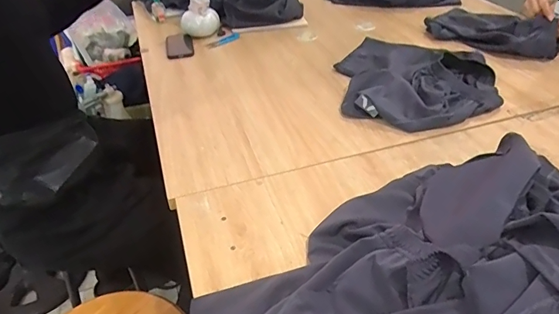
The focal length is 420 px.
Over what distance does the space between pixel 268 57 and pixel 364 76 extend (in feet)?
1.09

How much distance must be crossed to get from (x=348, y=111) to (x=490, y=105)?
30.6 centimetres

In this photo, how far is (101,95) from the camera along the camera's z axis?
1.37 m

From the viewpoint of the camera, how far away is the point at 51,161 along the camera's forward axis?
74.4 cm

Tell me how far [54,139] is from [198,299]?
39.7 centimetres

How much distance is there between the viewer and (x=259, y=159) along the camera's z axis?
0.80m

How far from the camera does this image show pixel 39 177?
28.36 inches

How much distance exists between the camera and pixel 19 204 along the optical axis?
73.2cm

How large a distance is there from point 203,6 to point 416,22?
646 millimetres

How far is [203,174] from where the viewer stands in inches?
31.07

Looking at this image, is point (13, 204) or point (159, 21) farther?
point (159, 21)

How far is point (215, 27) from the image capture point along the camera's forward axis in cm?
129.2

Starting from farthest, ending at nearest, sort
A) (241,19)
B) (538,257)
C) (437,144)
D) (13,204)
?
1. (241,19)
2. (437,144)
3. (13,204)
4. (538,257)

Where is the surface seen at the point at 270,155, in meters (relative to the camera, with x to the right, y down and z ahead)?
(-0.018, -0.003, 0.815)

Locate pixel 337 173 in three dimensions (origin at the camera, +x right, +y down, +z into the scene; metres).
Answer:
(0.106, 0.031, 0.775)

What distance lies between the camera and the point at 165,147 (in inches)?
33.89

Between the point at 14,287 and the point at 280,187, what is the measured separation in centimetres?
118.8

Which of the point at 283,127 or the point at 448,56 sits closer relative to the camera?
the point at 283,127

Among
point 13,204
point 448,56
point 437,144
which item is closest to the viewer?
point 13,204

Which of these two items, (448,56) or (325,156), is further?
(448,56)

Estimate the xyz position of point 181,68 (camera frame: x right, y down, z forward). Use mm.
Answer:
(-268, -241, 1153)

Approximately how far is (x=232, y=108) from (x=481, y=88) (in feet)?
1.87

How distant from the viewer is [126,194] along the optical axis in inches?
32.85
